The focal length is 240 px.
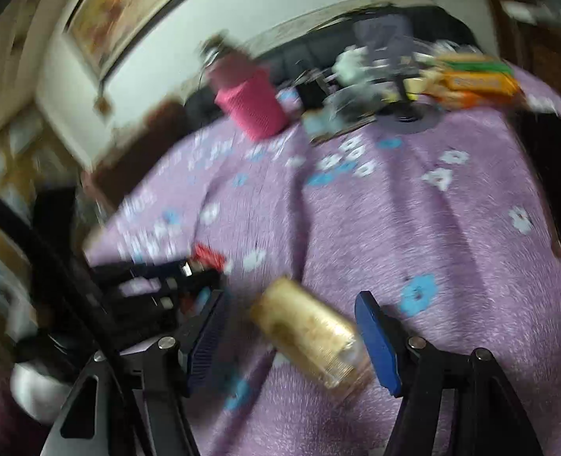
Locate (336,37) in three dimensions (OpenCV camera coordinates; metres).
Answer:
(0.273, -0.979, 0.935)

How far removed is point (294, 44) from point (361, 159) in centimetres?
126.2

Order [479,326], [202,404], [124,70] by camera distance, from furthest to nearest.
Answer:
[124,70] > [202,404] > [479,326]

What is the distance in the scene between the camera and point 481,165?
13.4 cm

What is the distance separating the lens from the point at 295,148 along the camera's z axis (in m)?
0.274

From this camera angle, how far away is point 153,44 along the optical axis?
4.095ft

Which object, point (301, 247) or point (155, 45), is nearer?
point (301, 247)

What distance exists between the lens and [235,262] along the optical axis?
7.97 inches

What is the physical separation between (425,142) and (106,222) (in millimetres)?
1718

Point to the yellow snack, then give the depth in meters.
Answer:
(313,339), 0.118 meters

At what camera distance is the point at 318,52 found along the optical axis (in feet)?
3.265

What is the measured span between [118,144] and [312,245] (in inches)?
60.12

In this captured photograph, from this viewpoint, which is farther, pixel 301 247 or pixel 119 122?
pixel 119 122

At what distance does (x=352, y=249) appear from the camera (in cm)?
15.2

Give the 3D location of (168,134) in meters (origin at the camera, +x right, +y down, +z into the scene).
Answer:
(-0.807, -0.669, 1.509)

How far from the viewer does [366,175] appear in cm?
18.8

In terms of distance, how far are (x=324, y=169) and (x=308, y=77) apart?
193 mm

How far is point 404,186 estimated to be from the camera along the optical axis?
0.160 m
